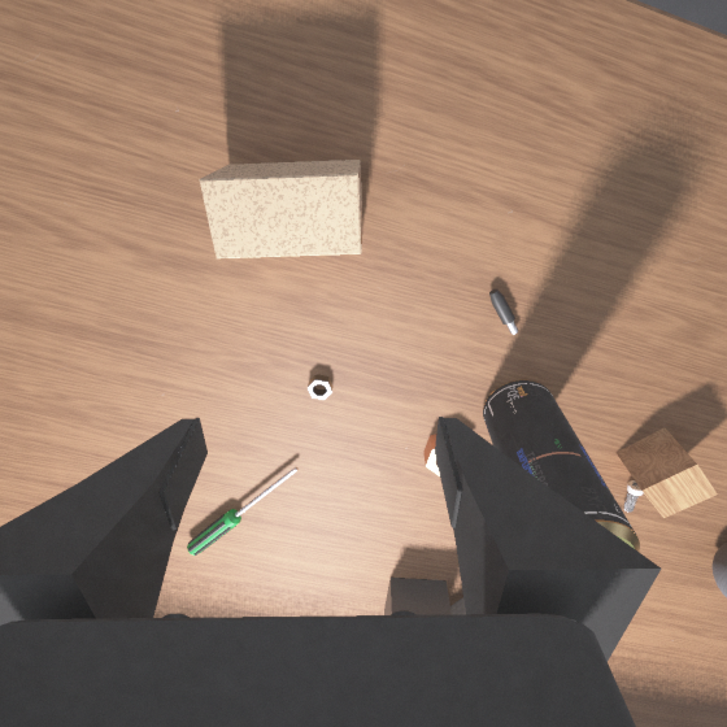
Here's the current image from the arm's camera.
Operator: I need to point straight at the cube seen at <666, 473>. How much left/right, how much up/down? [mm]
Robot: Right by 239 millimeters / down by 158 millimeters
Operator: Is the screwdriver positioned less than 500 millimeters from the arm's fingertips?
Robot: Yes
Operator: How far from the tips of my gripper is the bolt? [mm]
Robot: Roughly 365 millimeters
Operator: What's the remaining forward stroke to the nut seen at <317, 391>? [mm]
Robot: Roughly 179 millimeters
